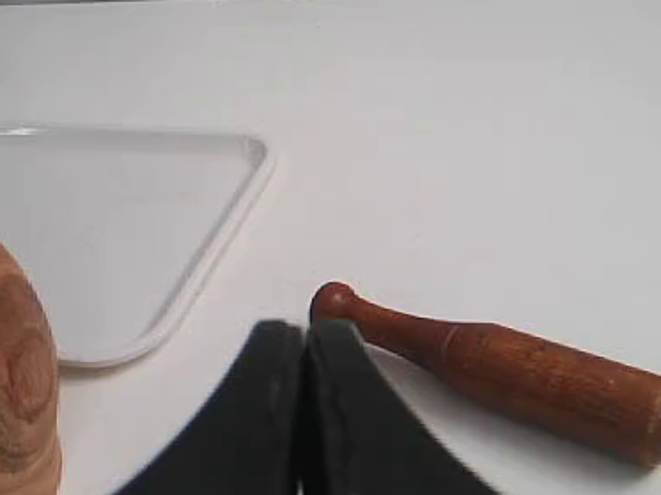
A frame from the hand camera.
Work out how far left or right the tray at 117,220 is from the claw.
Answer: left: 9.5 cm
